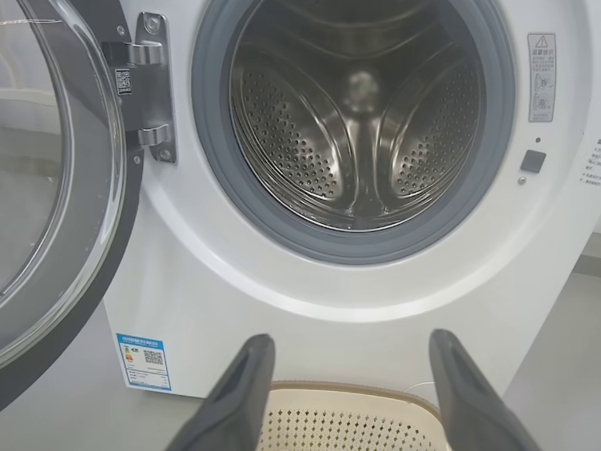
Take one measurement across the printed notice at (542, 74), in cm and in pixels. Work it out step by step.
True span ≈ 7.8 cm
Edges: (542, 33), (542, 121)
Span in pixels = 121 - 33 = 88 px
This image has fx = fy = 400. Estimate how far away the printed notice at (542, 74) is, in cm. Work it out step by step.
Depth = focal length * true span / span in pixels = 400 * 7.8 / 88 = 35.5 cm
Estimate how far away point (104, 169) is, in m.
0.315
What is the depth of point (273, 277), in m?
0.499
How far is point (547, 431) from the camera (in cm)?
68.7
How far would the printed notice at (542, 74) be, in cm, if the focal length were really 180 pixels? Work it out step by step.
Depth = focal length * true span / span in pixels = 180 * 7.8 / 88 = 16.0 cm
